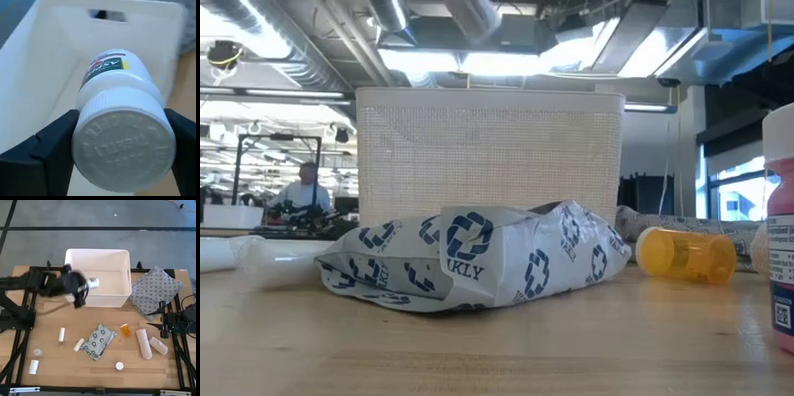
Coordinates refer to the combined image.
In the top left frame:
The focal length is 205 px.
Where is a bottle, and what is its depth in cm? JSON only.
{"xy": [119, 117], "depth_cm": 7.5}
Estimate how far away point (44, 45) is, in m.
0.447
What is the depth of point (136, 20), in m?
0.370
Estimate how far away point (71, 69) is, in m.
0.546
